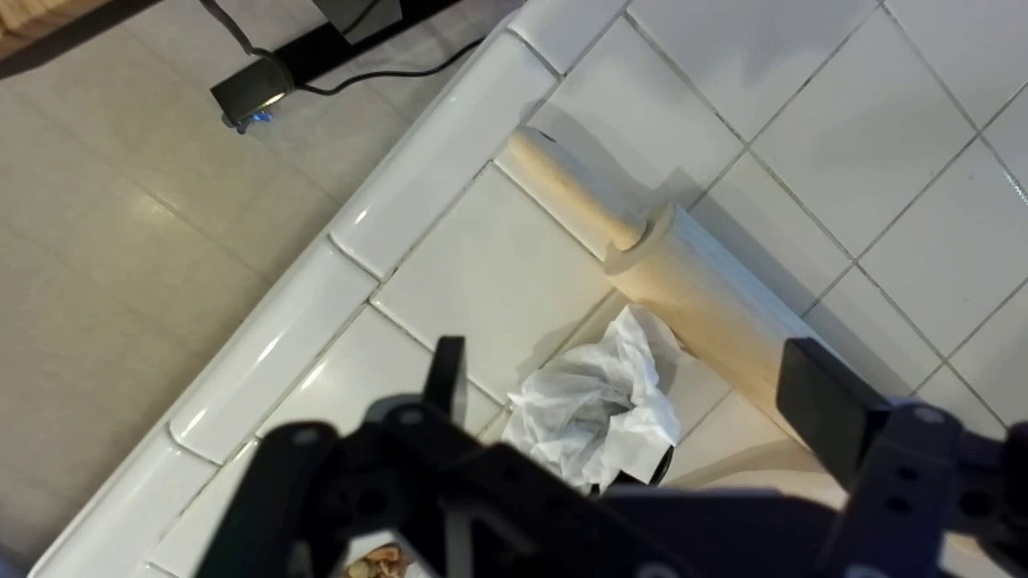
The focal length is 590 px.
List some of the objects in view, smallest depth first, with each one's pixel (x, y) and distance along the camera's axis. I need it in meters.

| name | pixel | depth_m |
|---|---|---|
| wooden rolling pin | [665, 262] | 0.312 |
| crumpled white paper towel | [593, 413] | 0.321 |

